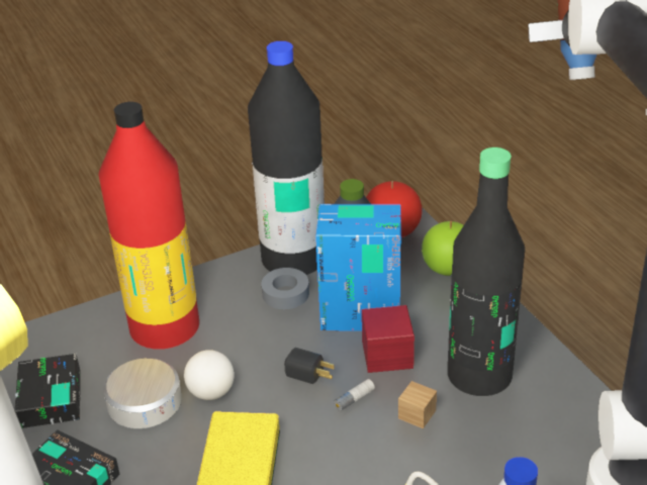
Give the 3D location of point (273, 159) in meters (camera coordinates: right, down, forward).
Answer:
(-0.061, -0.101, 1.296)

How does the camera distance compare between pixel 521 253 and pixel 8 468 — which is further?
pixel 521 253

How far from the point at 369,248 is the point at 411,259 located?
20.1 cm

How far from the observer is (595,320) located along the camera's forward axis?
87.23 inches

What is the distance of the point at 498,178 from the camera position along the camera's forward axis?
1.069 metres

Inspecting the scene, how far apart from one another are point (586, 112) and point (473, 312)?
73.18 inches

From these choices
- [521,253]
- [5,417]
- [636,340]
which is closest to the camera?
[5,417]

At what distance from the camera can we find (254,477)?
1.103 m

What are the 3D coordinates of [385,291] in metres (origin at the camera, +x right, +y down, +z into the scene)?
(0.074, 0.058, 1.274)

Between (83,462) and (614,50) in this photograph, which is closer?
(614,50)

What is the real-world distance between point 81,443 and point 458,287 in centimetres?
43.7

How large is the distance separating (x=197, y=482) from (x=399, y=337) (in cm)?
28.6

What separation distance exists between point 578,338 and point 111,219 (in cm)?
125.0

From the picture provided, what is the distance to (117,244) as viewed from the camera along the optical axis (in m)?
1.221

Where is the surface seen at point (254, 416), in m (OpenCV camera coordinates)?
(-0.076, 0.190, 1.170)

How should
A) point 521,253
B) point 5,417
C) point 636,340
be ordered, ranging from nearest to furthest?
point 5,417
point 636,340
point 521,253

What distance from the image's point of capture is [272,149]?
128.7 centimetres

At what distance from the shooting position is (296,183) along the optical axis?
131.6 cm

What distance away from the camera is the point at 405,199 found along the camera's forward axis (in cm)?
141.9

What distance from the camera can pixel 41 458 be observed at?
1134 mm

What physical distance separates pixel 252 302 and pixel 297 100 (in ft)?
0.892

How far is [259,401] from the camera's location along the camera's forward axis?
1.227 meters

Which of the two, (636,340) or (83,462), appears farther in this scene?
(83,462)
